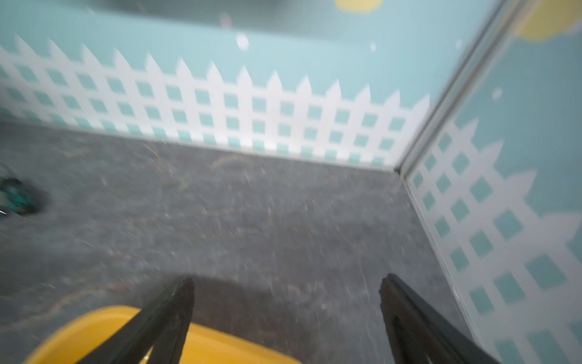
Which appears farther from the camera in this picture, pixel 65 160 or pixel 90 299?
pixel 65 160

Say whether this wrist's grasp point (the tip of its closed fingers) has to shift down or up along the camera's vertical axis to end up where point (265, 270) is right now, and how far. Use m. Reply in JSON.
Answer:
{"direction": "down", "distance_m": 0.078}

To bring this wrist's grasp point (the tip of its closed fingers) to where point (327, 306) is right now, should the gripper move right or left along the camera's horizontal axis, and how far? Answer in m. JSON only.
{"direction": "right", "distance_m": 0.055}

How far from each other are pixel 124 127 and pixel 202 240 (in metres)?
0.39

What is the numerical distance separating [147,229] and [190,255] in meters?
0.09

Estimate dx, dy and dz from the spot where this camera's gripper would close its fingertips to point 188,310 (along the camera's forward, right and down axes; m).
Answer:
(0.001, -0.047, 0.008)

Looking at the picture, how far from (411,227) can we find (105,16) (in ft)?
2.17

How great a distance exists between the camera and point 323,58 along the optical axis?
1.271 ft

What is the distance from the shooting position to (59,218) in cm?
31.8

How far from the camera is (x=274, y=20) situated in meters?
0.35

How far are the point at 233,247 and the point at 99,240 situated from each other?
19.5cm

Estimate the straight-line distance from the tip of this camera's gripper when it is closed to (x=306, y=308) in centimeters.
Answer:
21.1

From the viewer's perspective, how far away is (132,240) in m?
0.31

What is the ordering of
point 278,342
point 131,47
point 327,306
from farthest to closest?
point 131,47
point 327,306
point 278,342

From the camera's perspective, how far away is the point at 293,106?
449 millimetres

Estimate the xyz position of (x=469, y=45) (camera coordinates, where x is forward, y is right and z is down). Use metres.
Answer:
(0.356, 0.322, -0.215)

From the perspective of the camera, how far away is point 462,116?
14.21 inches

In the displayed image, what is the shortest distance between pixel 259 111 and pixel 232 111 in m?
0.06

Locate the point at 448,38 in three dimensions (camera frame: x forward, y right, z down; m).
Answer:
(0.356, 0.285, -0.226)

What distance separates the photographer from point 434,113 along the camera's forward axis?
1.373ft

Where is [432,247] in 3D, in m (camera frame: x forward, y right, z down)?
(0.372, 0.268, 0.120)

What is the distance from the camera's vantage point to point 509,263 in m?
0.27

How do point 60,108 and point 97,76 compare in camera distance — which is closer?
point 97,76

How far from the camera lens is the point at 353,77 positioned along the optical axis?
405 mm

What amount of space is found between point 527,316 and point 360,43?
430mm

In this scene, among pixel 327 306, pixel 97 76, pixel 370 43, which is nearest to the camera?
pixel 327 306

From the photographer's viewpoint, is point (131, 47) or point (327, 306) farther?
point (131, 47)
